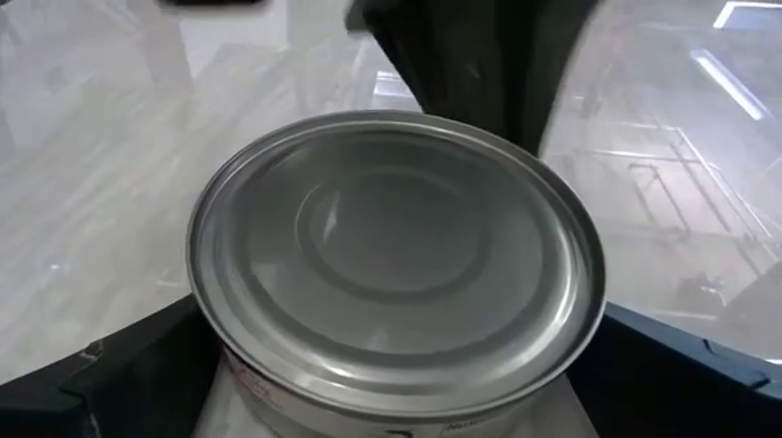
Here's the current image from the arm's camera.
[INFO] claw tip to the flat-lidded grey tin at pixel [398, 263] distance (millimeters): 24
